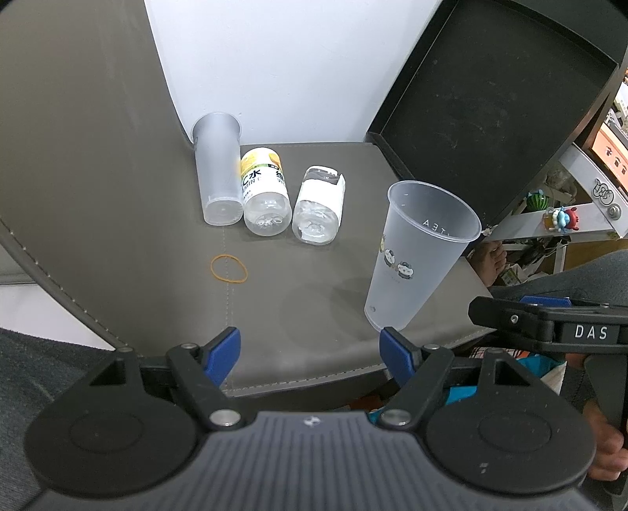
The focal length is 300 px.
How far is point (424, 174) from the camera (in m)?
0.47
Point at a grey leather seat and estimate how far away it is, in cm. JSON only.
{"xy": [101, 217], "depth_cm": 16.3}
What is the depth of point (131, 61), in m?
0.21
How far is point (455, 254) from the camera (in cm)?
20.5
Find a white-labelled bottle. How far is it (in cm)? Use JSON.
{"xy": [265, 194], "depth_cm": 33.0}
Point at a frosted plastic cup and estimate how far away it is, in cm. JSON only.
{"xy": [408, 281], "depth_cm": 23.7}
